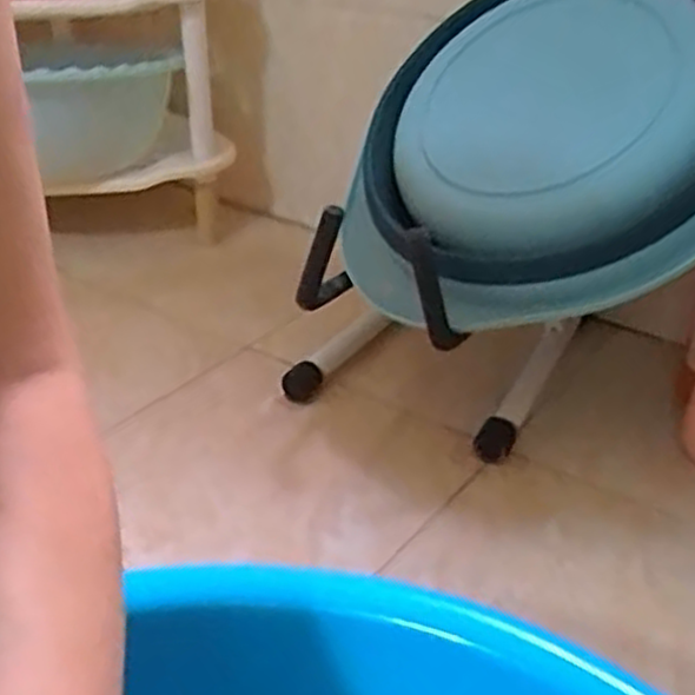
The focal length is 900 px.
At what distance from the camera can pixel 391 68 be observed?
1039mm

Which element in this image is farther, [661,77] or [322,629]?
[661,77]

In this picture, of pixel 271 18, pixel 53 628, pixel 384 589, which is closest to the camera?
pixel 53 628

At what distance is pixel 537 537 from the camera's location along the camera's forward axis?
2.287 feet

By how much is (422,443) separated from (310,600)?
0.406 meters

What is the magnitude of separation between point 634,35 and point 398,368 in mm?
388

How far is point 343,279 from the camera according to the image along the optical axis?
2.581 ft

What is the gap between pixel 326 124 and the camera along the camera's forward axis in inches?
44.72

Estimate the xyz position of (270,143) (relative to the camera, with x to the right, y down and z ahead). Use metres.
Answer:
(-0.100, -0.267, 1.199)

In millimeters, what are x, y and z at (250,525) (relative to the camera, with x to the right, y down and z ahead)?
(-76, 141, 710)

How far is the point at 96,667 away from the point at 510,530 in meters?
0.478

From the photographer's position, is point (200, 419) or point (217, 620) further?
point (200, 419)

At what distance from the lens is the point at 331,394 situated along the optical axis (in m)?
0.879

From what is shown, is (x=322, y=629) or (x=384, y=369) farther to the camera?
(x=384, y=369)

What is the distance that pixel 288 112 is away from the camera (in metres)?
1.165

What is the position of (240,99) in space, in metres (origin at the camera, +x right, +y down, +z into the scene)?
(-0.138, -0.321, 1.193)

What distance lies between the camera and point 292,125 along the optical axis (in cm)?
116.8

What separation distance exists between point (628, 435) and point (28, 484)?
2.147 feet

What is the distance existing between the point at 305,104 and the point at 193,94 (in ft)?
0.486

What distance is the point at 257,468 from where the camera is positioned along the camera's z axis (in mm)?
765

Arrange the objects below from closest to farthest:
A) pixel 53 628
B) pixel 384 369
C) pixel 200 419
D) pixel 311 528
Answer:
pixel 53 628 < pixel 311 528 < pixel 200 419 < pixel 384 369

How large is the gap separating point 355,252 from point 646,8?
1.031ft

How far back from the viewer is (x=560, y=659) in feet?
1.243
